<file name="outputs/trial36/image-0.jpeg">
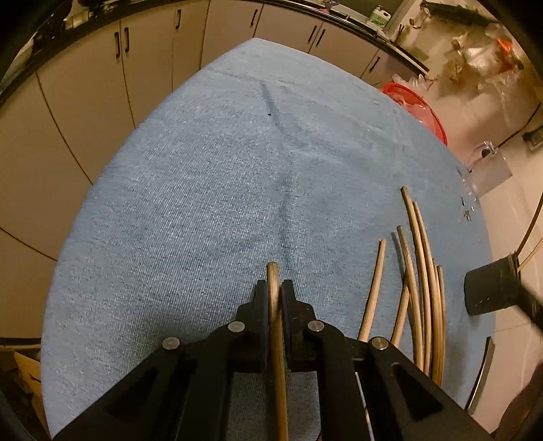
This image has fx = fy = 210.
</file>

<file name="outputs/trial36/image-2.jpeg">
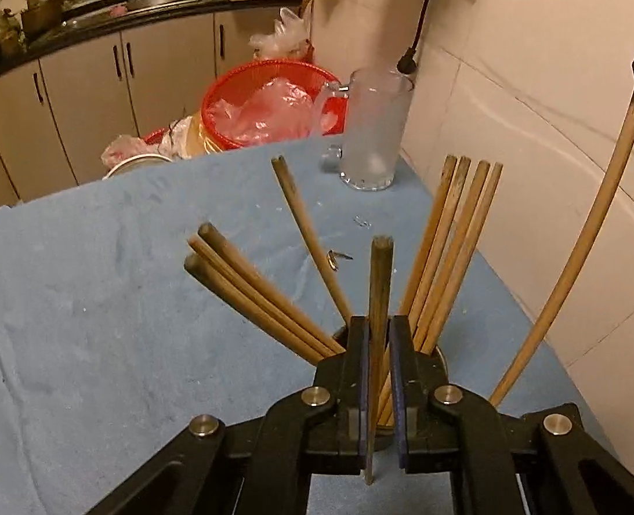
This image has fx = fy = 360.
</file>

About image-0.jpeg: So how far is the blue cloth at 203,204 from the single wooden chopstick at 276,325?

89 millimeters.

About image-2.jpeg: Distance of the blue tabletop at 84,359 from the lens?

290 millimeters.

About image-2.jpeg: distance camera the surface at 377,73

396 millimeters.

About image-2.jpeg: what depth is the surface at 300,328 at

178 millimeters.

